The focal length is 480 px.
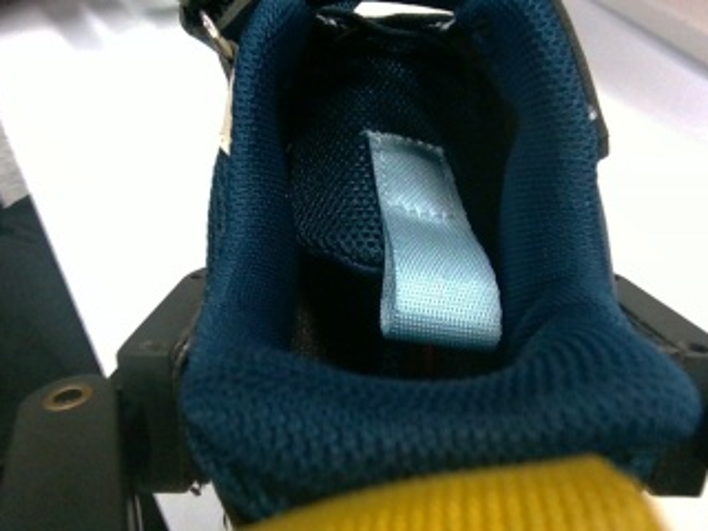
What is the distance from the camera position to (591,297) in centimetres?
7.2

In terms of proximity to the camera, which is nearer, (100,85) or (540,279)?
(540,279)

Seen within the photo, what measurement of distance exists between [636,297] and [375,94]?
6.3cm

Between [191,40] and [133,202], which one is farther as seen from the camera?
[191,40]

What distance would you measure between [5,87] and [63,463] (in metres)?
0.25

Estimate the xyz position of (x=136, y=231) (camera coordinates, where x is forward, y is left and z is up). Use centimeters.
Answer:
(18.4, 8.4, 1.3)

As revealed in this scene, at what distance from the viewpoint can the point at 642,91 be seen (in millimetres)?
197

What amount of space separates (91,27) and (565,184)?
277mm

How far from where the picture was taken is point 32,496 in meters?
0.05

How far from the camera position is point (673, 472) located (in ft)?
0.26

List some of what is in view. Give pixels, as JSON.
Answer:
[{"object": "shoe", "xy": [408, 222]}]

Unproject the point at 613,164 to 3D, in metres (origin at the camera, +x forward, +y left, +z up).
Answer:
(0.180, -0.098, 0.038)

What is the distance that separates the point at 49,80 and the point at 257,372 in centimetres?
24.6

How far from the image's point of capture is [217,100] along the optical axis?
21.8 centimetres

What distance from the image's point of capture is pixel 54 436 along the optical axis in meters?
0.06

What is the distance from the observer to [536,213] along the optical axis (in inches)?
3.04

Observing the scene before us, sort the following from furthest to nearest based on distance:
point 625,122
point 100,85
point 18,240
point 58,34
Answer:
point 18,240 > point 58,34 > point 100,85 > point 625,122

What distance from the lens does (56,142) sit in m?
0.21
